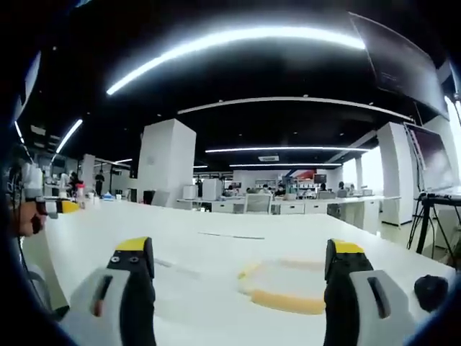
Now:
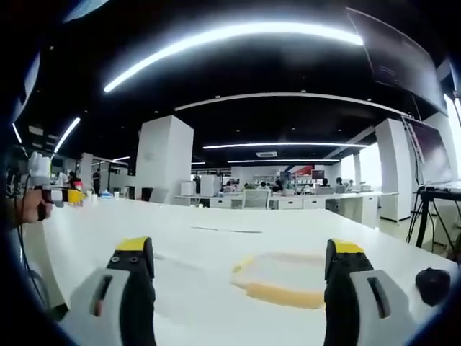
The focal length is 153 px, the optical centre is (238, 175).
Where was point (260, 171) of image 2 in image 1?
[262, 176]
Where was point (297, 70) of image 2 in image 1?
[300, 74]
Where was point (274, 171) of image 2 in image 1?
[275, 176]
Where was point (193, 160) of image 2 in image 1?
[195, 163]
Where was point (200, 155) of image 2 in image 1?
[202, 158]
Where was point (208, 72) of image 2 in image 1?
[211, 76]
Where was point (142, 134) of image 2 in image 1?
[145, 137]
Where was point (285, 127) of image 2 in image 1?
[287, 131]
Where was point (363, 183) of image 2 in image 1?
[365, 187]
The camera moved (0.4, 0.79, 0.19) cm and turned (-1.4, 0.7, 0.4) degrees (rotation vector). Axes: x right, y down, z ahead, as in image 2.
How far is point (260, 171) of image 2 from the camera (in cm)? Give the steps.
In image 1: (262, 176)
Lens distortion: small
Corrected for the turn = (262, 176) rotated by (1.4, -0.7, -0.4) degrees = (260, 172)
Parallax in y = 172 − 171 = 1 px, too small to triangulate
Depth ≈ 522.1 cm
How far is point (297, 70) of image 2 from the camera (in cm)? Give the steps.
In image 1: (300, 74)
Lens distortion: too large to triangulate
Depth ≈ 188.1 cm
